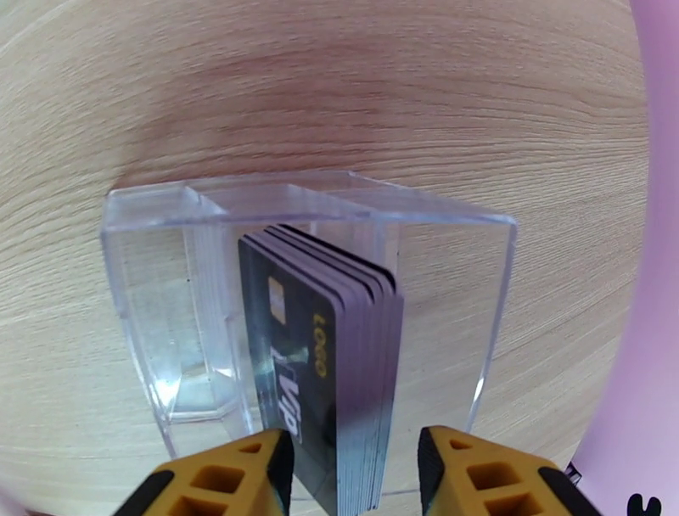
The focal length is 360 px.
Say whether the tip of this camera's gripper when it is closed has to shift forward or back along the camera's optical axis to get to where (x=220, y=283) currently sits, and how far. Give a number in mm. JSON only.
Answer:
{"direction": "forward", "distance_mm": 38}

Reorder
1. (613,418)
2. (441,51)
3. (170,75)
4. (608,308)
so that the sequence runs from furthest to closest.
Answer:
(613,418)
(608,308)
(441,51)
(170,75)

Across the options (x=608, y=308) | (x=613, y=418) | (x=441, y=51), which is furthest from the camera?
(x=613, y=418)

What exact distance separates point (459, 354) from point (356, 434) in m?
0.107

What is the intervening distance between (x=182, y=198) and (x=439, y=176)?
98mm

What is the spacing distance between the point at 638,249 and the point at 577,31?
0.171 meters

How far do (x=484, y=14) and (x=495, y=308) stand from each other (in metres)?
0.144

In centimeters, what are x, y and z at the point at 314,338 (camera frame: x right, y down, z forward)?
(-0.8, 1.6, 7.9)

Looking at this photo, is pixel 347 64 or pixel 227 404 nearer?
pixel 347 64

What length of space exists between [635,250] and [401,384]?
209 mm

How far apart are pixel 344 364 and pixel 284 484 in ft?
0.134

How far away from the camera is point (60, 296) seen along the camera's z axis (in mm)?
109

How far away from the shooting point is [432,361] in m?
0.172

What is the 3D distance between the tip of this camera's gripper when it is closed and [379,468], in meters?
0.012

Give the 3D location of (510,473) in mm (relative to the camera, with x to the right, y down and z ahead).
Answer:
(36, 46, 63)

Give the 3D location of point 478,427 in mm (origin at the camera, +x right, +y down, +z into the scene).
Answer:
(85, 106, 208)

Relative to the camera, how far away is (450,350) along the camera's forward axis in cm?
17.3

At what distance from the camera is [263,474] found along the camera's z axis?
66 mm

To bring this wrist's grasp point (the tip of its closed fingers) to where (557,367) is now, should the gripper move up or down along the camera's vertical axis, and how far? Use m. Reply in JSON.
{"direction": "down", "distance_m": 0.022}

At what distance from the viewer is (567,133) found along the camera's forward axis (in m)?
0.150

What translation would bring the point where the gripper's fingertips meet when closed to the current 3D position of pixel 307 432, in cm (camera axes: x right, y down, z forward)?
(-1.4, -0.2, 0.4)

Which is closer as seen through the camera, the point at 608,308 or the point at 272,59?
the point at 272,59

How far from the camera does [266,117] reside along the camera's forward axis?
113 millimetres

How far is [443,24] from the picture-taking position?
0.379 ft

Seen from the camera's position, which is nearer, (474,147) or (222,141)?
(222,141)

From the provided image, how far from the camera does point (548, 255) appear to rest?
0.566ft

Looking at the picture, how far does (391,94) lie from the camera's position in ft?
0.399
